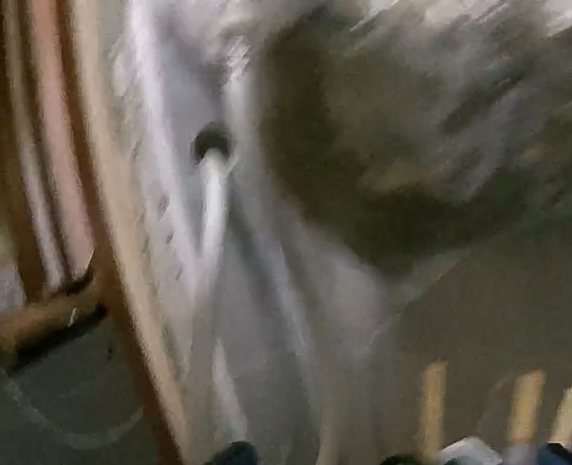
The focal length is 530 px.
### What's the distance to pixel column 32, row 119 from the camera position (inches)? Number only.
57.2

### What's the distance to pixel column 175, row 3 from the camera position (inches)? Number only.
18.0

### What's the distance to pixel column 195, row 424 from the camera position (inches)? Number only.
21.8

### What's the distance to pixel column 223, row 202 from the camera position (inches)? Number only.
20.0

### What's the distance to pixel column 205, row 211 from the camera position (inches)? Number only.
19.8

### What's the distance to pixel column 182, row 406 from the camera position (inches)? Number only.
21.9

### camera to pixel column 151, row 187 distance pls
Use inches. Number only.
21.0

